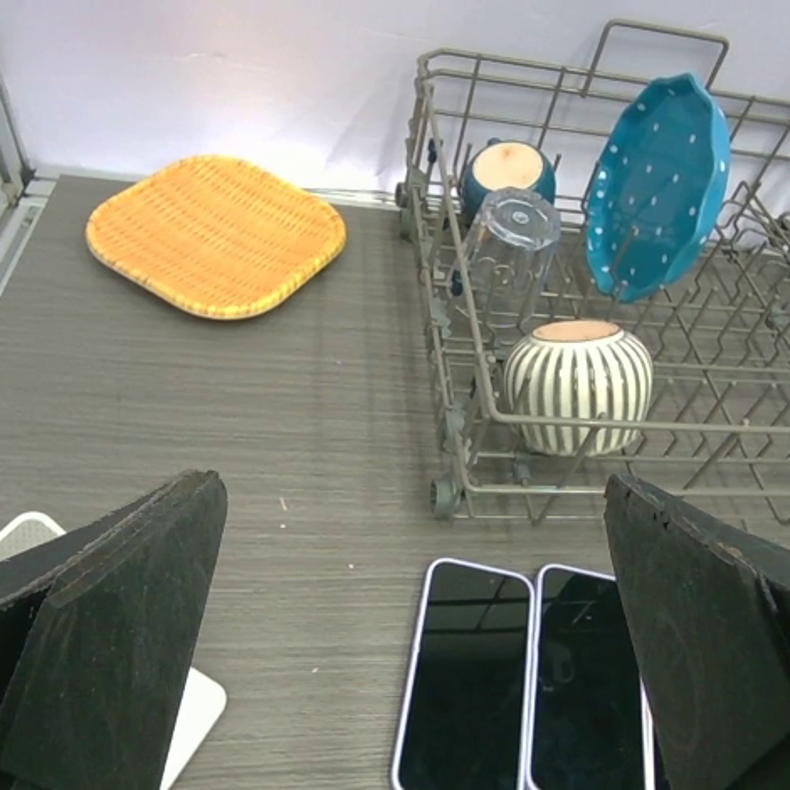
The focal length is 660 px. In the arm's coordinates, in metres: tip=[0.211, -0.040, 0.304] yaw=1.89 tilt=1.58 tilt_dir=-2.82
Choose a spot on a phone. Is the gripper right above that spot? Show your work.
Phone: pixel (463, 730)
Spot straight below the gripper: (328, 770)
Error right in the image ≈ 0.076 m
Error up in the image ≈ 0.021 m
Image right, in the arm's axes = (cos(yaw), sin(yaw)) = (cos(1.89), sin(1.89)) = (-0.314, 0.949)
Image up, in the arm's axes = (-sin(yaw), cos(yaw)) = (-0.949, -0.314)
Move = error right · image right + error up · image up = 0.076 · (-0.314, 0.949) + 0.021 · (-0.949, -0.314) = (-0.044, 0.066) m
New position = tip + move = (0.211, -0.040) + (-0.044, 0.066) = (0.167, 0.026) m
Length of the move = √((-0.044)² + 0.066²) = 0.079 m
Lined up (within 0.02 m)? 0.079 ≥ 0.02, so no
